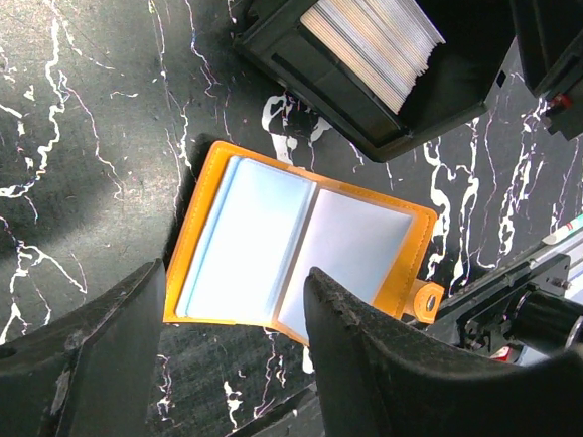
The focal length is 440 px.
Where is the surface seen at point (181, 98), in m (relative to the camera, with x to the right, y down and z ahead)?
(-0.055, -0.060, 0.214)

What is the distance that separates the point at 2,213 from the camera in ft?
0.576

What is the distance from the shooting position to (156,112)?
0.207 meters

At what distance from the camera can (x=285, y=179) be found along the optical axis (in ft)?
0.855

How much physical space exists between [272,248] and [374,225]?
0.061m

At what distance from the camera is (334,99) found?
0.230 metres

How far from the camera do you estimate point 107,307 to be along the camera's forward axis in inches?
3.76

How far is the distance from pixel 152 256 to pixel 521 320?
41.2cm

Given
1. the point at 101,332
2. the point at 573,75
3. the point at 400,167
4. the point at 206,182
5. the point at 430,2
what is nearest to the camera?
the point at 101,332

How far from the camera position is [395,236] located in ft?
0.810

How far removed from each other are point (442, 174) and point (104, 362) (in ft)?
1.083

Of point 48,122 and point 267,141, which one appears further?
point 267,141

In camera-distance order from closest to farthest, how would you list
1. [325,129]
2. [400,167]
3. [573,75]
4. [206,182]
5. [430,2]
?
1. [573,75]
2. [206,182]
3. [430,2]
4. [325,129]
5. [400,167]

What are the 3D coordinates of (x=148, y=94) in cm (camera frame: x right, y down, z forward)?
(-6.9, -6.0, 20.3)

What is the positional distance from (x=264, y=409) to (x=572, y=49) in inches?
10.64

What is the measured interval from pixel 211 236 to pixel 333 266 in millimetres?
78

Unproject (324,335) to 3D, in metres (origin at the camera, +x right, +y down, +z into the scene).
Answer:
(0.008, 0.030, 0.112)

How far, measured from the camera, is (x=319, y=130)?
274 millimetres

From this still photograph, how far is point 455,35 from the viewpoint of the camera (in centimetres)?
25.5

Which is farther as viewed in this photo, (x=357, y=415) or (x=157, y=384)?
(x=157, y=384)

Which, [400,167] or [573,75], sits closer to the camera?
[573,75]

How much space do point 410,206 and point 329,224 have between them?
4.7cm

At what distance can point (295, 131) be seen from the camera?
0.862ft
